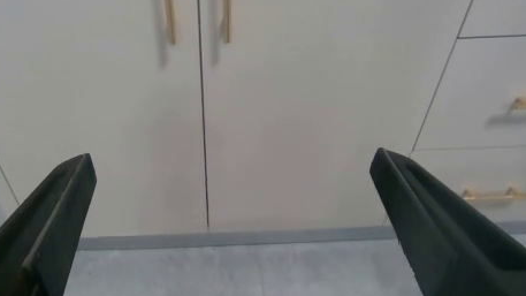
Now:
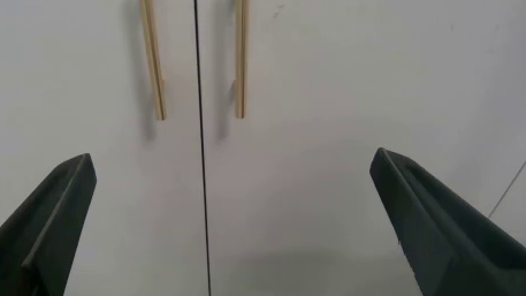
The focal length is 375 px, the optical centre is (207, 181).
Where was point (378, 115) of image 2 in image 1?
[324, 44]
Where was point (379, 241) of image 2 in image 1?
[336, 155]
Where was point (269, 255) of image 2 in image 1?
[253, 167]
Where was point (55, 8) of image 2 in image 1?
out of view
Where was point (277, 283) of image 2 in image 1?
[260, 196]
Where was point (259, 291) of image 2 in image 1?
[246, 204]
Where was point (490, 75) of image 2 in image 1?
[400, 14]
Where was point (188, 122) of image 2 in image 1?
[191, 49]
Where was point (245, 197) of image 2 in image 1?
[233, 113]
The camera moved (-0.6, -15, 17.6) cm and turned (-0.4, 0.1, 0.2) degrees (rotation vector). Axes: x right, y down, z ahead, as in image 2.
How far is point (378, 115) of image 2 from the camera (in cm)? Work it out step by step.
Same point in image 1: (324, 44)
Lens distortion: small
With the camera's turn undone = (324, 44) rotated by (0.4, -0.1, -0.2) degrees = (323, 41)
Disparity in y = 41 - 115 = -74 px
Pixels from centre = 41 - 181 = -140 px
Depth = (focal length * move down - pixels from centre * move ahead) / disparity = (375 * (-15) - (-140) * 17.6) / (-74) = (-5625 - (-2464)) / (-74) = -3161 / (-74) = 42.7 cm
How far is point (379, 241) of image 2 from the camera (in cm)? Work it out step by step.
Same point in image 1: (336, 155)
Lens distortion: small
With the camera's turn undone = (336, 155) rotated by (0.4, -0.1, -0.2) degrees = (335, 152)
Disparity in y = 152 - 241 = -89 px
Pixels from centre = 152 - 181 = -29 px
Depth = (focal length * move down - pixels from centre * move ahead) / disparity = (375 * (-15) - (-29) * 17.6) / (-89) = (-5625 - (-510.4)) / (-89) = -5114.6 / (-89) = 57.5 cm
